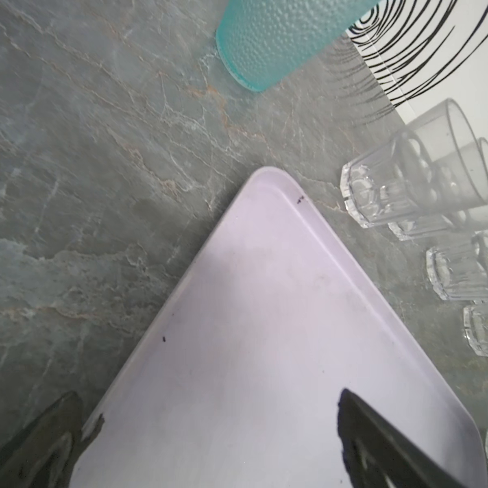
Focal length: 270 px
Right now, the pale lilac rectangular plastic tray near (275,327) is 9.0 centimetres from the gripper tips.
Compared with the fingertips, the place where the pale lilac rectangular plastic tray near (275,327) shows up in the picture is higher.
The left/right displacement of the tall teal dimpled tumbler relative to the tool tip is 4.2 centimetres right.
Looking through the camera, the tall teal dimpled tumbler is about 17.8 centimetres away.
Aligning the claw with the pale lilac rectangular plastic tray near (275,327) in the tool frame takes 4.2 centimetres right and 3.3 centimetres down.
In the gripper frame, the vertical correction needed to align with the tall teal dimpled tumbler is 12.4 centimetres up.
